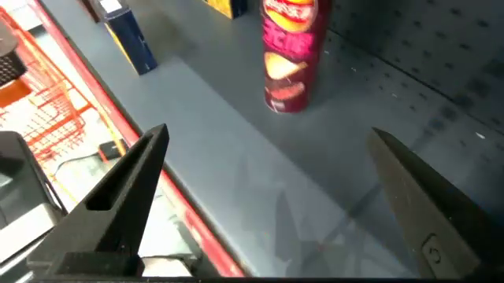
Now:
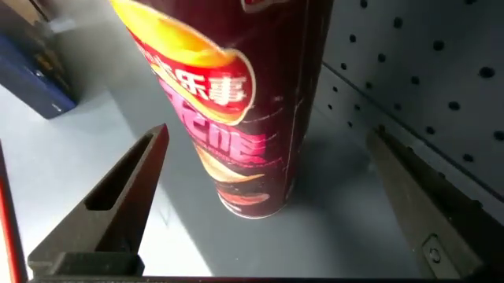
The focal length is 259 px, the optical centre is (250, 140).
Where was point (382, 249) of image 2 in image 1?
[364, 122]
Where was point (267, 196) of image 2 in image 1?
[304, 88]
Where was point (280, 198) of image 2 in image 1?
[307, 90]
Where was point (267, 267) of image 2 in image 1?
[301, 137]
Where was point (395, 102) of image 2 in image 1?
[364, 32]
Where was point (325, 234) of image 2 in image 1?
[332, 118]
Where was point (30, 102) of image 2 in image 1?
[133, 59]
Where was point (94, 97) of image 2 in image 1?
[163, 59]
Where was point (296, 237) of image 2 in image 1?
[315, 121]
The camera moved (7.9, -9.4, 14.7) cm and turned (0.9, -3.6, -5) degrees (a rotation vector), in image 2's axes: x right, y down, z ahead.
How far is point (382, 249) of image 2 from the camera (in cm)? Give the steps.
In image 1: (364, 122)
Lens distortion: small
Corrected for the turn = (364, 122) rotated by (-0.9, 3.6, 5) degrees = (385, 137)
Disparity in y = 137 − 249 = -112 px
Pixels from centre = 137 − 140 = -3 px
Depth = (focal length × move down − pixels from centre × move ahead) ÷ disparity = (259 × (-9.4) − (-3) × 14.7) ÷ (-112) = (-2434.6 − (-44.1)) ÷ (-112) = -2390.5 ÷ (-112) = 21.3 cm
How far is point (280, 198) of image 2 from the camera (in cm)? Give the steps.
In image 1: (307, 90)
Lens distortion: small
Corrected for the turn = (307, 90) rotated by (-0.9, 3.6, 5) degrees = (328, 99)
Disparity in y = 99 − 198 = -99 px
Pixels from centre = 99 − 140 = -41 px
Depth = (focal length × move down − pixels from centre × move ahead) ÷ disparity = (259 × (-9.4) − (-41) × 14.7) ÷ (-99) = (-2434.6 − (-602.7)) ÷ (-99) = -1831.9 ÷ (-99) = 18.5 cm
